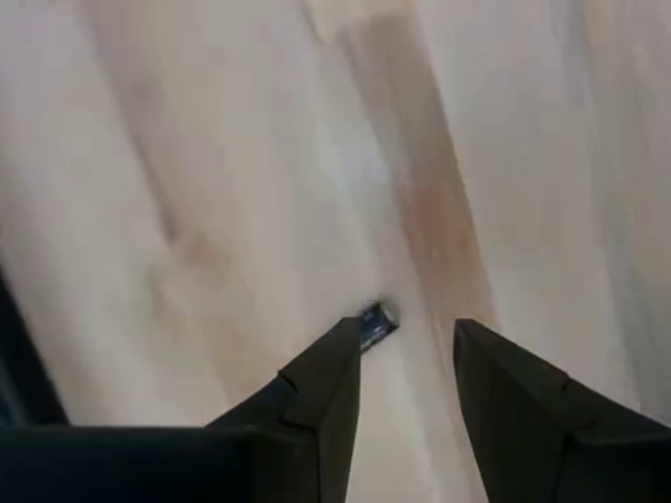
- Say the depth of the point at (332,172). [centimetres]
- ~18.7 cm.
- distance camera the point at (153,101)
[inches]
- ~7.9 in.
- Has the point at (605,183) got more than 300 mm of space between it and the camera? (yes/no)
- No.
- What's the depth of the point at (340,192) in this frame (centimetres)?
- ~18.8 cm.
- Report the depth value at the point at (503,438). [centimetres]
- ~7.1 cm.
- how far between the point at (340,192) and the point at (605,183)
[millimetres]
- ~101 mm.
